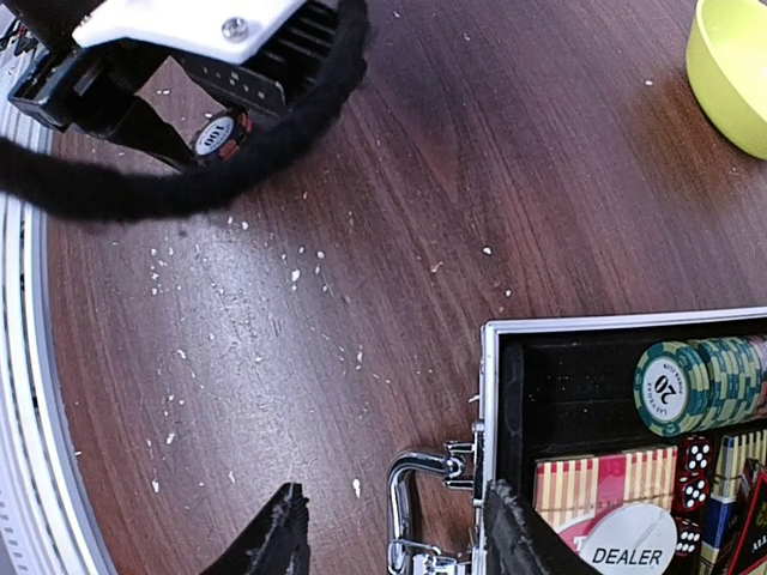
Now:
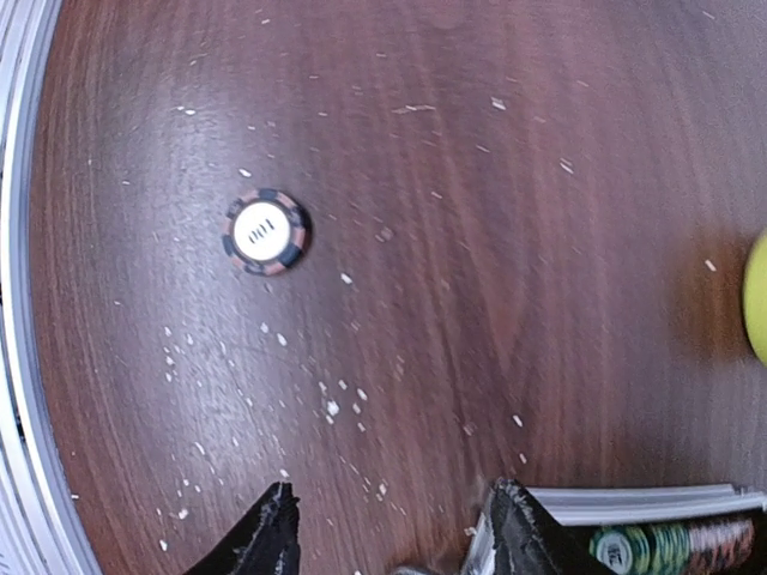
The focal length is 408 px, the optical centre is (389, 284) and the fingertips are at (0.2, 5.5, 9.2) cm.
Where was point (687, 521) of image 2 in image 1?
[743, 335]
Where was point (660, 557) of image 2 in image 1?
[721, 367]
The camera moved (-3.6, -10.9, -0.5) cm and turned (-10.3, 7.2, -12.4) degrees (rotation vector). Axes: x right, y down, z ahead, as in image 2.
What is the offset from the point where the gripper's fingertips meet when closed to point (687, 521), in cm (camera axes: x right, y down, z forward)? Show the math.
Match in image 1: (743, 335)
Lens distortion: too large to triangulate
Depth ≈ 16.2 cm
Right of the camera ≈ 17.1 cm
Down from the camera ≈ 13.6 cm
Offset = (right, down, depth) − fingertips = (17.1, 13.6, 16.2) − (0.2, 5.5, 9.2) = (16.9, 8.1, 7.0) cm
If I closed now, would that point be between the fingertips? no
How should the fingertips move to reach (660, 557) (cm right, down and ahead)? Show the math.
Match in image 1: (721, 367)
Lens distortion: too large to triangulate
Depth ≈ 14.6 cm
Right of the camera ≈ 14.2 cm
Down from the camera ≈ 14.3 cm
Offset = (right, down, depth) − fingertips = (14.2, 14.3, 14.6) − (0.2, 5.5, 9.2) = (14.0, 8.8, 5.4) cm
If I closed now, would that point be between the fingertips? no
